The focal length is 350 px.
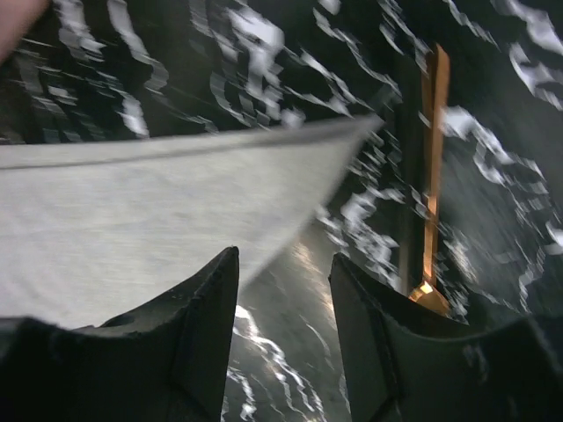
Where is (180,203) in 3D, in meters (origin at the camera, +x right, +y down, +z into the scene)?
(-0.088, -0.010, 0.292)

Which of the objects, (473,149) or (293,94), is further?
(293,94)

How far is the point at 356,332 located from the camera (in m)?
0.097

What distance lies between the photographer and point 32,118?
0.323 m

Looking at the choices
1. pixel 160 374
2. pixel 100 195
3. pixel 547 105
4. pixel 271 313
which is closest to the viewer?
pixel 160 374

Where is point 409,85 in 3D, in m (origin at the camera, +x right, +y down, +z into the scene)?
(0.078, -0.081, 0.215)

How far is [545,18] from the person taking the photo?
0.185 meters

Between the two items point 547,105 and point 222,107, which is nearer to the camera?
point 547,105

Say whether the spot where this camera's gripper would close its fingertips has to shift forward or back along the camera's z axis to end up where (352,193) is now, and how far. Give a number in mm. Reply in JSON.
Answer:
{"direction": "forward", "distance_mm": 94}

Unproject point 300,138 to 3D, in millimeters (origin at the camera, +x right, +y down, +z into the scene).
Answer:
(11, -54, 245)

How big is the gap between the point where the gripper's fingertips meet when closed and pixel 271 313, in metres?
0.155

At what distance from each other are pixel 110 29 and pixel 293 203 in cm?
20.3

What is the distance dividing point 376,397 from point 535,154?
0.195 metres

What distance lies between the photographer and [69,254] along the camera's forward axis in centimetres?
35.1

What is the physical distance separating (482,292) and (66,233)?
374 millimetres

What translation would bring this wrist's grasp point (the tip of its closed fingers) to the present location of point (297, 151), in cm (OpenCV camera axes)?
(1.1, -6.5, 9.9)

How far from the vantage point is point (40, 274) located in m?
0.374

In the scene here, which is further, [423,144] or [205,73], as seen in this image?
[205,73]

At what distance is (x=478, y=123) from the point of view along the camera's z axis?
0.681ft

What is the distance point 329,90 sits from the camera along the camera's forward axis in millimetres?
231

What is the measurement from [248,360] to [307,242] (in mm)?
131

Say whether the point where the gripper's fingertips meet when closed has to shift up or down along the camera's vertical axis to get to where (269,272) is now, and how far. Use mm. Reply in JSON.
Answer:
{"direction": "down", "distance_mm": 27}

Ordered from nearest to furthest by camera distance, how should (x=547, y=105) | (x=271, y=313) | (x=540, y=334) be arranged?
(x=540, y=334)
(x=547, y=105)
(x=271, y=313)

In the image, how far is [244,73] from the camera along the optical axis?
0.811ft

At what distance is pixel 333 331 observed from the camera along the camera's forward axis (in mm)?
276

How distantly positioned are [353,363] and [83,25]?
1.071ft

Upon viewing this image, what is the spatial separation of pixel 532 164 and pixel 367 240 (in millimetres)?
111
